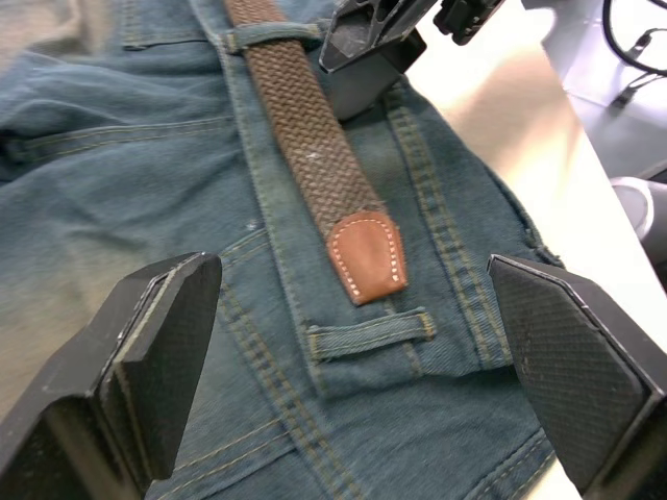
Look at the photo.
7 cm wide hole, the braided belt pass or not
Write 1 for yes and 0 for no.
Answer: 1
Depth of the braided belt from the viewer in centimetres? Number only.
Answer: 19.2
